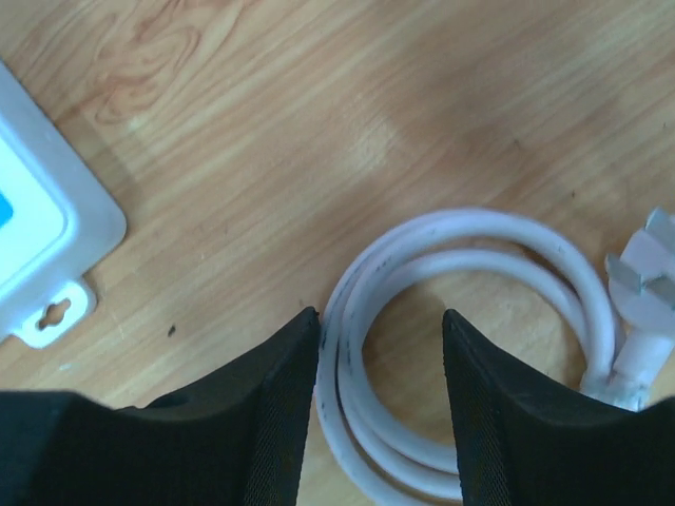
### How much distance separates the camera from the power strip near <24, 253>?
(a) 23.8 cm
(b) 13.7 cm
b

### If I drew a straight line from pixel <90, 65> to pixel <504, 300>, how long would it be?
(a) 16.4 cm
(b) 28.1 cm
a

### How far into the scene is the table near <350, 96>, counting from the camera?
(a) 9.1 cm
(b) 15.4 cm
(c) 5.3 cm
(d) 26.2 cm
b

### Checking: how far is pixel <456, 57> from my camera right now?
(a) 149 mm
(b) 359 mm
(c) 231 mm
a

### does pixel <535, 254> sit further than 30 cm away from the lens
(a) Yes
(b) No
b

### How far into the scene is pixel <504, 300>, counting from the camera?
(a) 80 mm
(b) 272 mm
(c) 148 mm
c

